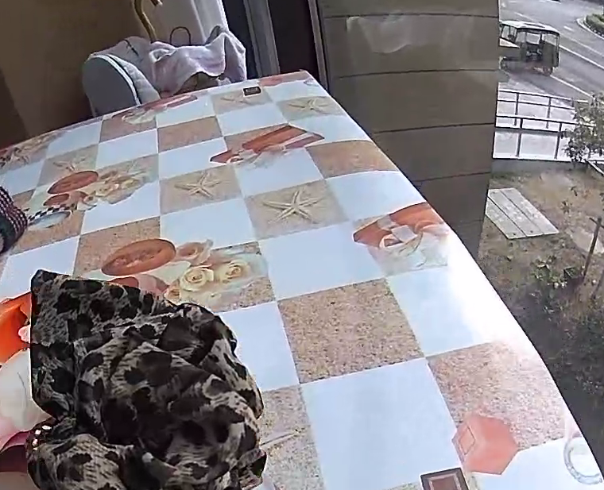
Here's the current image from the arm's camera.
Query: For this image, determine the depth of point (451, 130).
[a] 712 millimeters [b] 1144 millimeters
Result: b
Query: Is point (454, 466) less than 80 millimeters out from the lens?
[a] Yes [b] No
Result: b
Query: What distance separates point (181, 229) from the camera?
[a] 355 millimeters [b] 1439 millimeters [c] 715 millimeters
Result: a
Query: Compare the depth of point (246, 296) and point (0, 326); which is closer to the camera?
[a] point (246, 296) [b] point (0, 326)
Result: b
